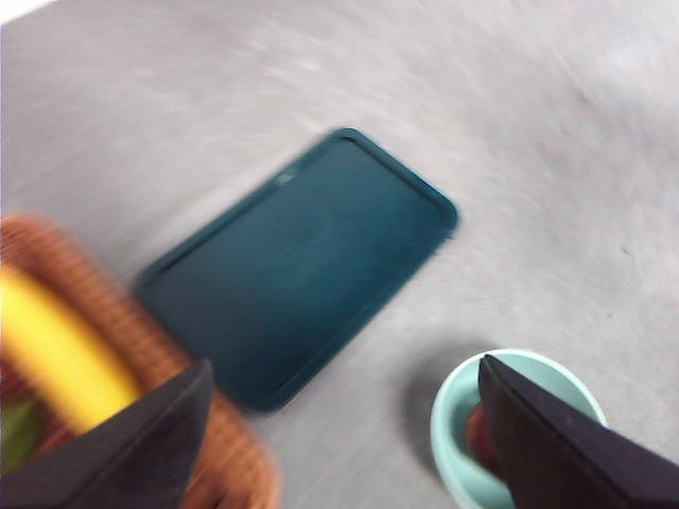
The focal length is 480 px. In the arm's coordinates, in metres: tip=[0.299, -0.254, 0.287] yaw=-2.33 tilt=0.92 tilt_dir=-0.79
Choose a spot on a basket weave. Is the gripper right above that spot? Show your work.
Basket weave: pixel (234, 476)
Spot straight below the gripper: (336, 493)
Offset right in the picture ≈ -0.065 m
Offset up in the picture ≈ 0.005 m
Picture right, in the arm's axes = (cos(yaw), sin(yaw)) = (cos(-2.33), sin(-2.33)) = (-0.688, -0.725)
Picture up, in the arm's axes = (-sin(yaw), cos(yaw)) = (0.725, -0.688)
Move = offset right × picture right + offset up × picture up = -0.065 × (-0.688, -0.725) + 0.005 × (0.725, -0.688) = (0.048, 0.044) m
Goal = tip + move = (0.299, -0.254) + (0.048, 0.044) = (0.347, -0.210) m
Distance to move = √(0.048² + 0.044²) = 0.065 m
Lined up (within 0.02 m)? 0.065 ≥ 0.02, so no
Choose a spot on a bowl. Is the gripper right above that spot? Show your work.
Bowl: pixel (472, 485)
Spot straight below the gripper: (336, 493)
Offset right in the picture ≈ 0.098 m
Offset up in the picture ≈ 0.005 m
Picture right, in the arm's axes = (cos(yaw), sin(yaw)) = (cos(-2.33), sin(-2.33)) = (-0.688, -0.725)
Picture up, in the arm's axes = (-sin(yaw), cos(yaw)) = (0.725, -0.688)
Move = offset right × picture right + offset up × picture up = 0.098 × (-0.688, -0.725) + 0.005 × (0.725, -0.688) = (-0.064, -0.074) m
Goal = tip + move = (0.299, -0.254) + (-0.064, -0.074) = (0.235, -0.328) m
Distance to move = √((-0.064)² + (-0.074)²) = 0.098 m
Lined up (within 0.02 m)? 0.098 ≥ 0.02, so no
